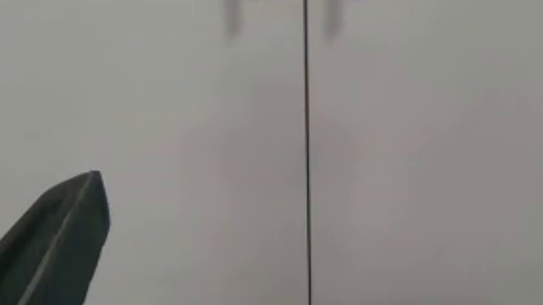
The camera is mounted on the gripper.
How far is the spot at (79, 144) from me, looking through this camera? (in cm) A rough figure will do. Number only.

61

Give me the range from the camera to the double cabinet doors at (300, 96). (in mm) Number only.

569

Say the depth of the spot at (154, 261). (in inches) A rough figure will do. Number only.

27

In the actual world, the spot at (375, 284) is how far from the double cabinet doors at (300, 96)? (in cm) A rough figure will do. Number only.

26

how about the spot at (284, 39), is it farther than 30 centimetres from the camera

yes

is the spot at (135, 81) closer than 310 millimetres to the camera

no

